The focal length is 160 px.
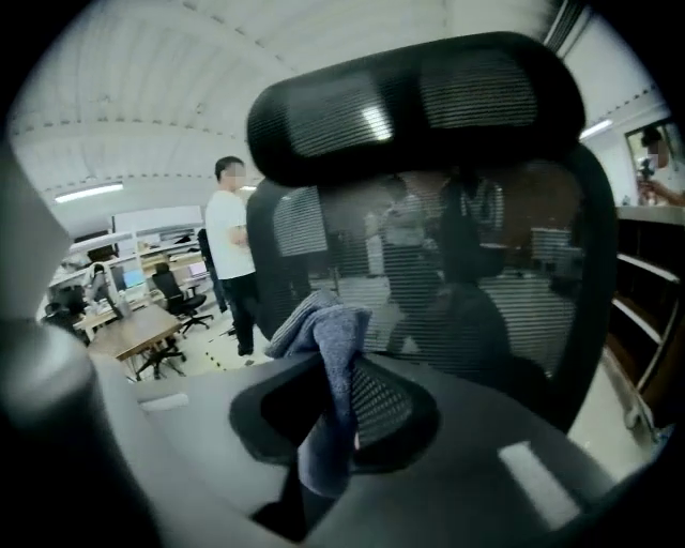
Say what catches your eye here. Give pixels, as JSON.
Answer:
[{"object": "headrest", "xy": [419, 107]}, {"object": "blue cloth", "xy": [326, 341]}]

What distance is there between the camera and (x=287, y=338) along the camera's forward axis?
0.319ft
